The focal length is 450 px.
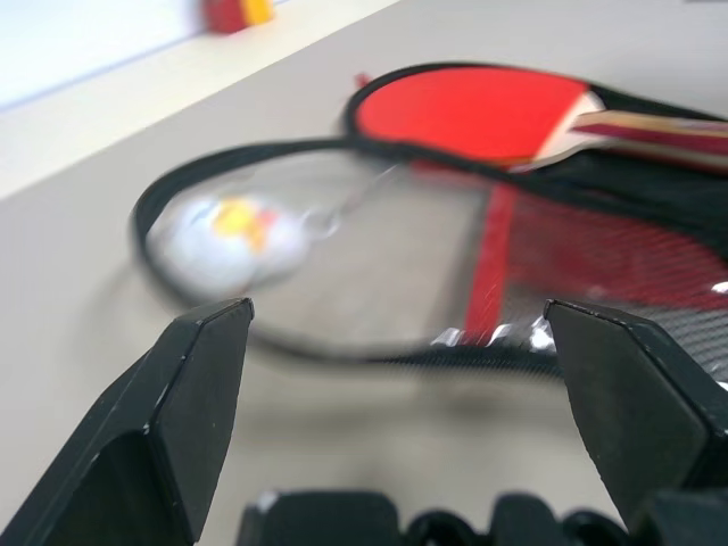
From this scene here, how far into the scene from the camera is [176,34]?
25.71 inches

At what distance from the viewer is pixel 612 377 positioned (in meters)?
0.078

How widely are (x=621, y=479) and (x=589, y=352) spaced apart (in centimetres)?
2.3

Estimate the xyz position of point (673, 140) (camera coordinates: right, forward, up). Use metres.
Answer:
(0.168, 0.237, 0.073)

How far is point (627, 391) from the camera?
7.4 centimetres

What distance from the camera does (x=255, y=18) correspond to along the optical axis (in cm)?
68.5

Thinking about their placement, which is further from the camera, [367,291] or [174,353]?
[367,291]

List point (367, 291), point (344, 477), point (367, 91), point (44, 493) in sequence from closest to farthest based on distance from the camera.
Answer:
point (44, 493) < point (344, 477) < point (367, 291) < point (367, 91)

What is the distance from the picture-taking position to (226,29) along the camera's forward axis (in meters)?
0.659

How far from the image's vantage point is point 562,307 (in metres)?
0.099

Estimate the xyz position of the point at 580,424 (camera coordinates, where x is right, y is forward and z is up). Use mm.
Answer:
(44, 89, -30)

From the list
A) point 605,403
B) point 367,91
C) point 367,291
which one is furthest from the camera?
point 367,91

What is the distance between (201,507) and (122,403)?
0.023 meters

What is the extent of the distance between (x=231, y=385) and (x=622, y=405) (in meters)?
0.072

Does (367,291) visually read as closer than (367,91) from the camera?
Yes

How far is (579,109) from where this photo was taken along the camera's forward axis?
0.305 m

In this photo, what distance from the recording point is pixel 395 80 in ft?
1.247

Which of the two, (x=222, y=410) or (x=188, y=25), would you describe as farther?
(x=188, y=25)

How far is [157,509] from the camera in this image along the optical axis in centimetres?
6.3

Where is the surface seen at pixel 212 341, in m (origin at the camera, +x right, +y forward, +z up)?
(-0.027, 0.079, -0.012)

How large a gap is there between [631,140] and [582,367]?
0.713 feet
